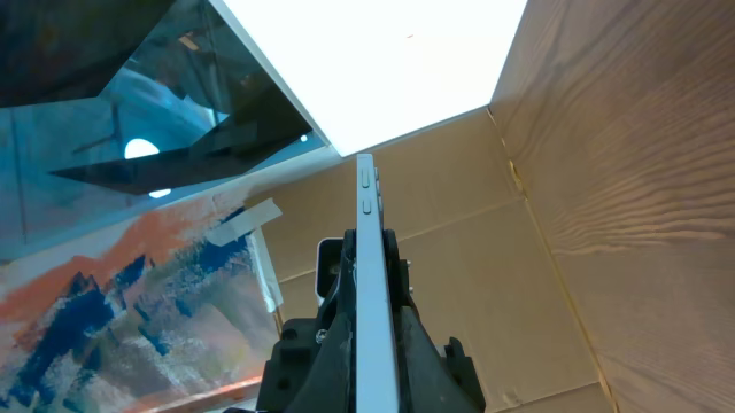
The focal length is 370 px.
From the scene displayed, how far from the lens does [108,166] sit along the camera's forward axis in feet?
2.578

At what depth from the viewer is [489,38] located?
1.884 ft

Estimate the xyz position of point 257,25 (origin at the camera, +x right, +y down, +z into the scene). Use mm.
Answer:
(-130, -219, 454)

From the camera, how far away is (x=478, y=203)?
2.630 ft

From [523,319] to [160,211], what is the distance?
0.845 metres

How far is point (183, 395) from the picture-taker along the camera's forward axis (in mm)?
817

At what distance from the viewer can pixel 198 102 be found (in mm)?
673

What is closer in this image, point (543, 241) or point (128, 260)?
point (543, 241)

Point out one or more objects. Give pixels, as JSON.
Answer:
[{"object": "phone", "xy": [366, 286]}]

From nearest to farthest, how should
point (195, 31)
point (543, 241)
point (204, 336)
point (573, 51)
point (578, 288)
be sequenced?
point (573, 51) → point (195, 31) → point (578, 288) → point (543, 241) → point (204, 336)

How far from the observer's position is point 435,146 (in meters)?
0.834

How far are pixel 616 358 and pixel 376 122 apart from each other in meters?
0.597

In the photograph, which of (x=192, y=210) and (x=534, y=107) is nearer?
(x=534, y=107)

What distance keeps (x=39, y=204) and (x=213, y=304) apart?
460mm

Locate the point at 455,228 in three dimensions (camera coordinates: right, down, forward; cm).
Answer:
(19.5, 5.2, 80.0)

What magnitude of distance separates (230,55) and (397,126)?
36.3 centimetres

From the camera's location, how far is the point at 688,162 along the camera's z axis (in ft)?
1.075

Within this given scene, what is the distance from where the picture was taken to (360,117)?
722mm
